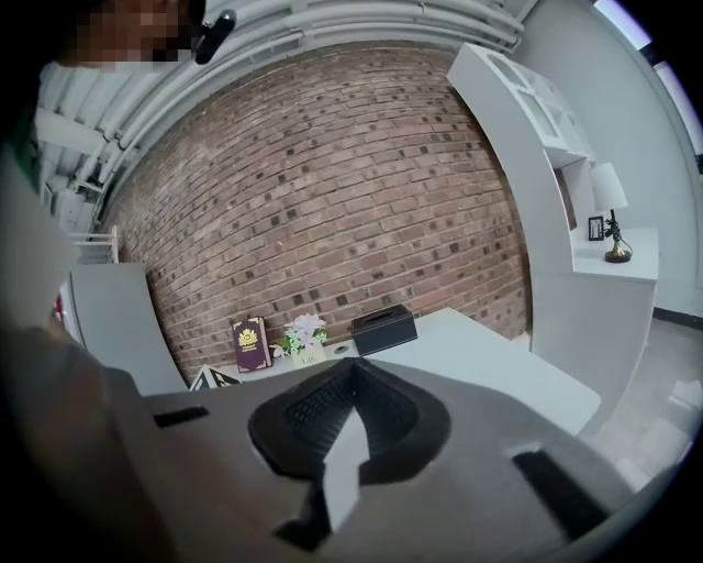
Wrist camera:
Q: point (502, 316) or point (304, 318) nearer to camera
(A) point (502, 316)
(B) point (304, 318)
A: B
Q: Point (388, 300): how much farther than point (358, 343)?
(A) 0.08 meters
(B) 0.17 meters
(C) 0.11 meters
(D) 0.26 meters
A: B
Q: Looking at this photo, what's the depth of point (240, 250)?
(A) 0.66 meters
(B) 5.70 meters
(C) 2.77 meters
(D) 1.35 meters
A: A
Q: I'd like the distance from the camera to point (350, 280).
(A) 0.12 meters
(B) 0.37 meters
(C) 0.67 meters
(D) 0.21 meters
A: C
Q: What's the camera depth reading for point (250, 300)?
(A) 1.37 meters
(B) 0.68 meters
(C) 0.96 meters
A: B
